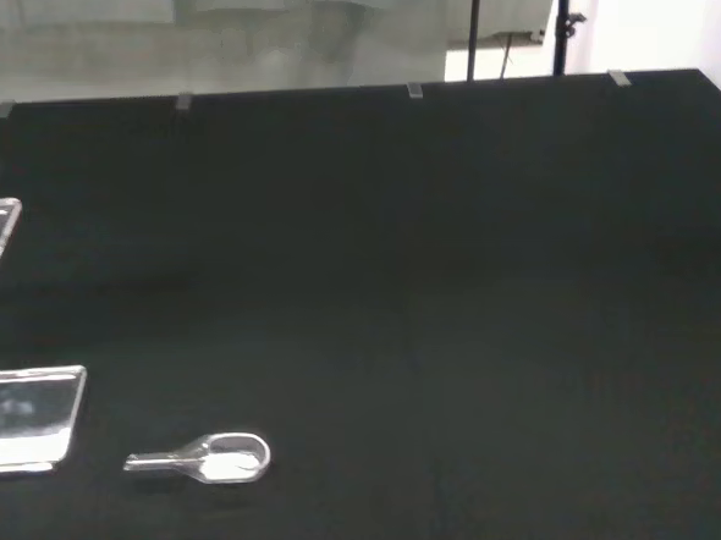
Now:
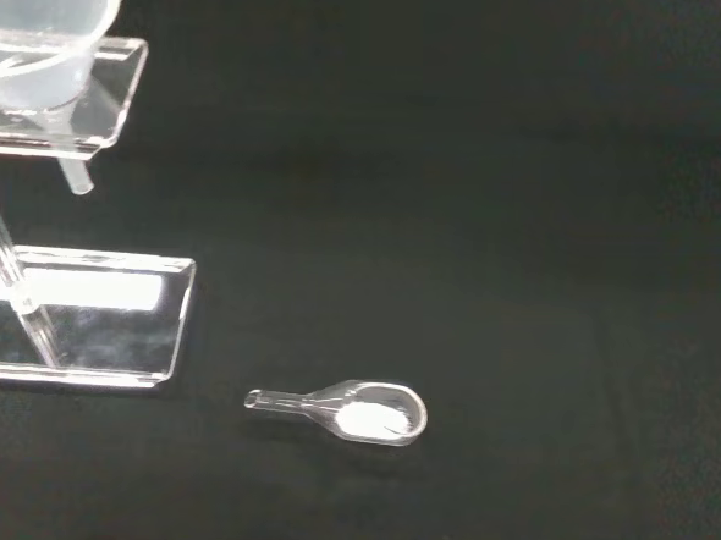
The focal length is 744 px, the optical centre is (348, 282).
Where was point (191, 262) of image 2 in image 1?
[81, 368]
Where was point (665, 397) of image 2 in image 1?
[459, 418]
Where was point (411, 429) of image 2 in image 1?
[259, 467]
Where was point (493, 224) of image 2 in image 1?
[327, 308]
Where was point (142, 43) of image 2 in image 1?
[15, 200]
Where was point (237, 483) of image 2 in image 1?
[120, 528]
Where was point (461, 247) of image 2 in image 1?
[302, 329]
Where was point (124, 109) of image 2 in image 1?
[0, 246]
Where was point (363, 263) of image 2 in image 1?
[224, 351]
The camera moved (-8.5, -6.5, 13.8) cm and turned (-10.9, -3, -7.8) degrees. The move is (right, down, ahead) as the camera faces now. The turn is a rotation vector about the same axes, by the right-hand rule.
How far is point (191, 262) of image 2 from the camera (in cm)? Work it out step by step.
Match in image 1: (81, 368)
Lens distortion: small
Corrected for the turn = (81, 368) rotated by (10.9, 3, 7.8) degrees = (125, 192)
Parallax in y = 192 - 262 = -70 px
Pixels from centre = 192 - 282 = -90 px
Depth = (focal length × move down - pixels from centre × move ahead) / parallax = (744 × (-6.5) - (-90) × 13.8) / (-70) = (-4836 - (-1242)) / (-70) = -3594 / (-70) = 51.3 cm
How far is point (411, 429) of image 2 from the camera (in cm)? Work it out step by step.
Match in image 1: (259, 467)
Lens distortion: small
Corrected for the turn = (259, 467) rotated by (10.9, 3, 7.8) degrees = (286, 311)
Parallax in x = 286 - 411 = -125 px
Pixels from centre = 286 - 348 = -62 px
Depth = (focal length × move right - pixels from centre × move ahead) / parallax = (744 × (-8.5) - (-62) × 13.8) / (-125) = (-6324 - (-855.6)) / (-125) = -5468.4 / (-125) = 43.7 cm
